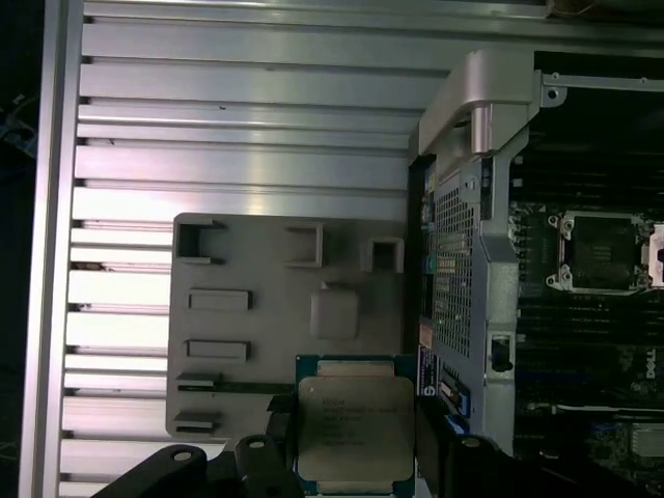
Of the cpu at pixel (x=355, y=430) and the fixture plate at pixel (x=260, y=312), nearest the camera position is the cpu.
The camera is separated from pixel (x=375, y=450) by 14.5 centimeters.
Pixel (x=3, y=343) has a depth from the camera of 117.1 centimeters.
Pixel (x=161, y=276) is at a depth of 38.7 centimeters.
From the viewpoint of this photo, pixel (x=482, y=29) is 39.9 centimeters away.
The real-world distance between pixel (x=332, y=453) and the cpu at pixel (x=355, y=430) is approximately 1.2 centimeters.
